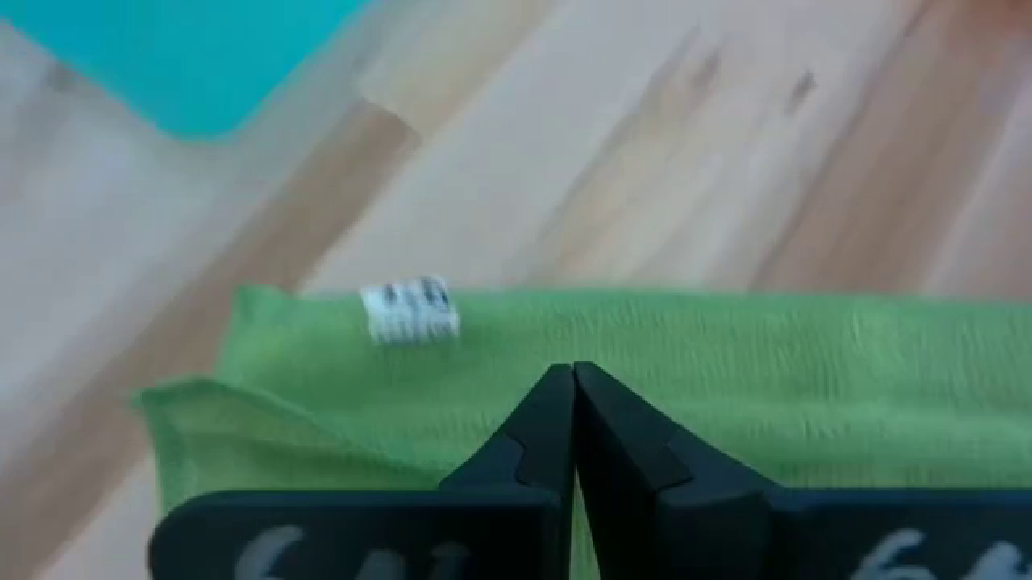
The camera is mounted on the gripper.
Question: Compared to 5.1 centimetres, is the small white care tag wider? Return JSON.
Answer: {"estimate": false}

Question: How far away from the viewer does the green towel sit? Measure in cm. Return JSON.
Answer: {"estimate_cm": 11.7}

Question: If I drew a straight line from the green towel at 855,392 to the small white care tag at 410,308, how long would it be? Measure in cm. Return JSON.
Answer: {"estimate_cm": 10.5}

Question: What's the depth to the small white care tag? Measure in cm. Return JSON.
Answer: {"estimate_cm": 12.8}

